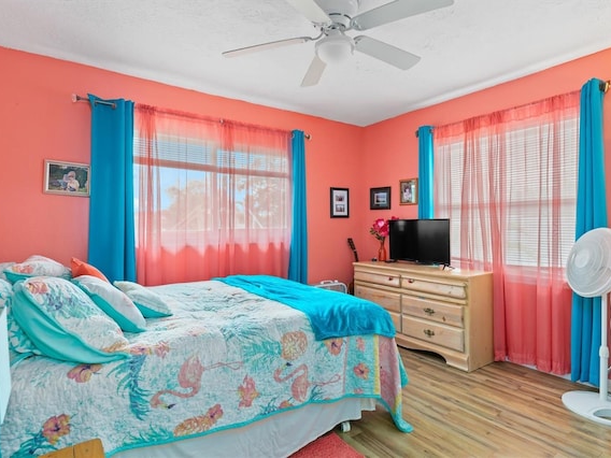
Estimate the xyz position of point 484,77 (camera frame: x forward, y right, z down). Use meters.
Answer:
(3.30, 1.69, -1.43)

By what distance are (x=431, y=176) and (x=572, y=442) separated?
2637 millimetres

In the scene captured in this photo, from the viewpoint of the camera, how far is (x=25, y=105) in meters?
2.75

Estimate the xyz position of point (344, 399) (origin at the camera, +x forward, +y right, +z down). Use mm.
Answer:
(2141, 241, 1047)

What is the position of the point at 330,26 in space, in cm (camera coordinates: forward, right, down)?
(205, 15, -119)

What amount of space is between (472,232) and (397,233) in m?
0.80

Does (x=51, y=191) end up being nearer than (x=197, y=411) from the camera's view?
No

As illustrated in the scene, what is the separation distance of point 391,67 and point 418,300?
2188 mm

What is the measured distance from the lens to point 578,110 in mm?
2827

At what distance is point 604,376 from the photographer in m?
2.44

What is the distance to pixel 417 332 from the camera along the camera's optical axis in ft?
11.3

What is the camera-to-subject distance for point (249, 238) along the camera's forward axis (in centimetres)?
378

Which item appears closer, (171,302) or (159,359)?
(159,359)

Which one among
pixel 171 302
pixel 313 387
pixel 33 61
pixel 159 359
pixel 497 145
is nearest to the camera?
pixel 159 359

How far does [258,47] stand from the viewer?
2.18m

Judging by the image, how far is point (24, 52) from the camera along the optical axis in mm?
2740

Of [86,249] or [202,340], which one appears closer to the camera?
[202,340]

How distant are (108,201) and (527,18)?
3.45 m

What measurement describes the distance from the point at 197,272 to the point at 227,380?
6.29 feet

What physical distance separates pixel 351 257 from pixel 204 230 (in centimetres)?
211

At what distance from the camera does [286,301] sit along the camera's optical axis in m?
2.33

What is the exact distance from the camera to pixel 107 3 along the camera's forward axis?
2178 mm

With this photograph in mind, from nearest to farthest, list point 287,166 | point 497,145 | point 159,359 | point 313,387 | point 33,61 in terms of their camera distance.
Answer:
1. point 159,359
2. point 313,387
3. point 33,61
4. point 497,145
5. point 287,166
